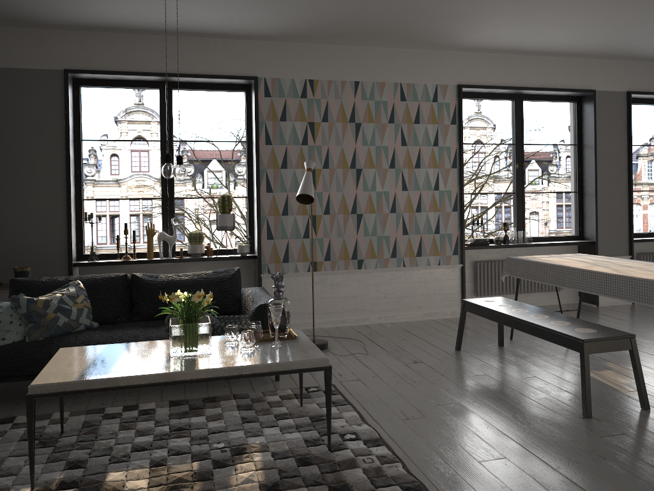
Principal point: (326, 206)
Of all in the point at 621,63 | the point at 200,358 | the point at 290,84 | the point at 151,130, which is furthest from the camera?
the point at 151,130

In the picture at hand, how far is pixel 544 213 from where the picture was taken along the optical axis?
42.3m

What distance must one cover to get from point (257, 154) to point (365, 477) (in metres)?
3.72

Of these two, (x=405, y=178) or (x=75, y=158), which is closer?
(x=75, y=158)

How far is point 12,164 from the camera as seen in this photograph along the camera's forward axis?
17.2 ft

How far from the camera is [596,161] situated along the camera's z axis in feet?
22.4

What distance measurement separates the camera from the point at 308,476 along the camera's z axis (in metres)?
2.68

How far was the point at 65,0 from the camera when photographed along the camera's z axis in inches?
180

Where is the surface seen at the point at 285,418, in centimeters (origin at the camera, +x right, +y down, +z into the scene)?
(-25, 129, 344)

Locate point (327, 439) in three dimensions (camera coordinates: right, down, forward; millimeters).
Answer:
(2, 1276, 3103)

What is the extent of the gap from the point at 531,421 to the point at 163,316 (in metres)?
2.79

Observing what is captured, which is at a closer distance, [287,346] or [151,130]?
[287,346]

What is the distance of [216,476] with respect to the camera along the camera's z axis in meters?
2.72

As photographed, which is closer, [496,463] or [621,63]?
[496,463]

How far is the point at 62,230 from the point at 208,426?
2.91 meters

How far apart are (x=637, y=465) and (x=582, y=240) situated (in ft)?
15.0

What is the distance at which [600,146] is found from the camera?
22.6ft

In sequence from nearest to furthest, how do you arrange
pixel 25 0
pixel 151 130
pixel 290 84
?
pixel 25 0 < pixel 290 84 < pixel 151 130

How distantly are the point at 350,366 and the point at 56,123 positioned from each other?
3.53 meters

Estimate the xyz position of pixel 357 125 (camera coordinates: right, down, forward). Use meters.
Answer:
(0.33, -0.87, 6.09)

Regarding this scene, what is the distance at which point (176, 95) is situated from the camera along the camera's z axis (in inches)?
1397

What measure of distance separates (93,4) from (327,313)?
3.67 meters

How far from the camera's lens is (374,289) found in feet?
20.2
